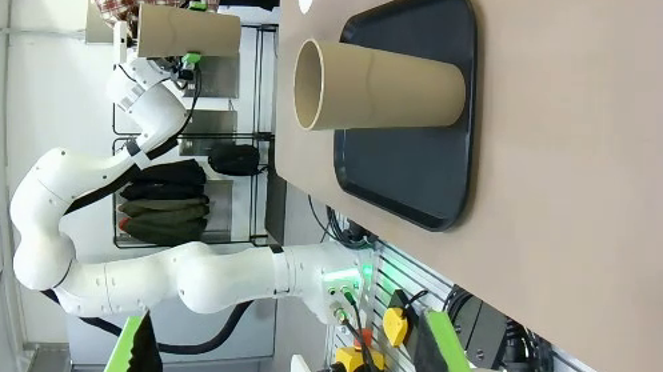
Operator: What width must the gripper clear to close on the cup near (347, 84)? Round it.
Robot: Roughly 3 inches.
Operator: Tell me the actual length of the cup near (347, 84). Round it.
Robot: About 7 inches, I think.
